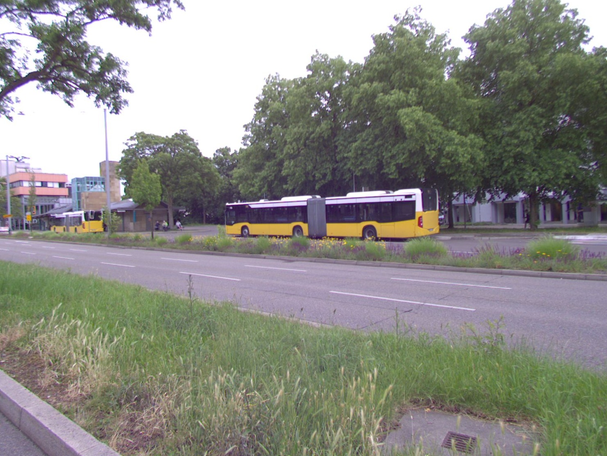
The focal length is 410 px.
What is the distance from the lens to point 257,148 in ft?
125

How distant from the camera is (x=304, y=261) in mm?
17462

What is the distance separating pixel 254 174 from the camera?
125ft

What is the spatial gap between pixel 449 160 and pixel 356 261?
1162 centimetres

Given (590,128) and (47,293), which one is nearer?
(47,293)

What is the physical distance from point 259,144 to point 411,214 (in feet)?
61.0

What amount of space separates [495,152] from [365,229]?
9.75 meters

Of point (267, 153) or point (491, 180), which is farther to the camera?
point (267, 153)

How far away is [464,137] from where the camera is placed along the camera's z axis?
24585 millimetres

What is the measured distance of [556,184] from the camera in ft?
93.2

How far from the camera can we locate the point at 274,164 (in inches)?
1468

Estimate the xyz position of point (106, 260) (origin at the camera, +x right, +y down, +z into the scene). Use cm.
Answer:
(-952, 151, 1912)

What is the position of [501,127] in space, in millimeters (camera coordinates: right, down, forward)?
(12794, -6371, 27687)

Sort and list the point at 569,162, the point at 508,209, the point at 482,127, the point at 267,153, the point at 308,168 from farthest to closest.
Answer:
the point at 508,209 → the point at 267,153 → the point at 308,168 → the point at 482,127 → the point at 569,162

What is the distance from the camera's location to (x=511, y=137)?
26.6 meters

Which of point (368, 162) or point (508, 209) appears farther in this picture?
point (508, 209)

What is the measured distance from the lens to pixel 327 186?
114ft

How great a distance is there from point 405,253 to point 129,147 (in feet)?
146

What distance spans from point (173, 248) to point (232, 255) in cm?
597

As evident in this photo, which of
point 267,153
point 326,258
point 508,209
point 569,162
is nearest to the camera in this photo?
point 326,258

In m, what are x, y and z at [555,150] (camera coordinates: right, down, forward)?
(15.73, -4.72, 27.10)

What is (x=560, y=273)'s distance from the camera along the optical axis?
11802 millimetres

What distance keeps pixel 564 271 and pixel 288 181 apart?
2265 cm
